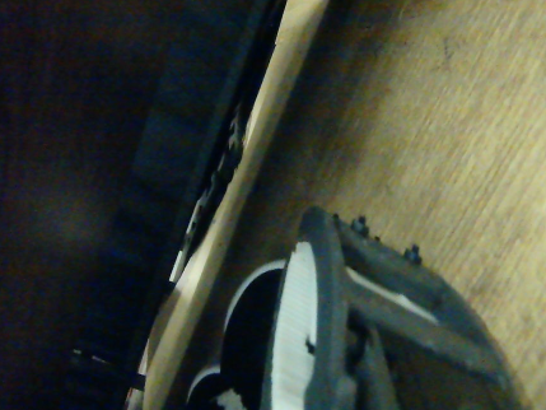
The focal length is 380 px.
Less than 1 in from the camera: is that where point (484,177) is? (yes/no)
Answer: no
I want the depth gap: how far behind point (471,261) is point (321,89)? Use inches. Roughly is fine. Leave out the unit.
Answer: 5
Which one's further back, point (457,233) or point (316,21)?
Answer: point (316,21)
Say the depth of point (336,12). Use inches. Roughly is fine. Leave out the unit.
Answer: 9
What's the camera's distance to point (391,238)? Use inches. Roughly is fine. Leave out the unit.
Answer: 4
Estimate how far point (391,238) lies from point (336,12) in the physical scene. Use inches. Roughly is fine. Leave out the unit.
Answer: 7
